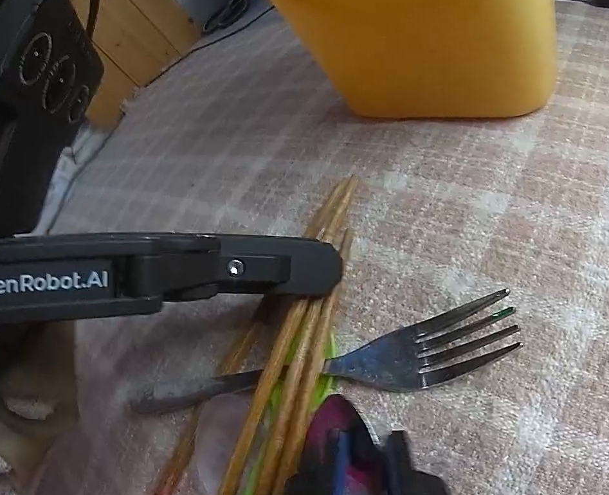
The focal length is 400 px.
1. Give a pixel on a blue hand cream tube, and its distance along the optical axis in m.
I can't tell, because I don't see any blue hand cream tube.
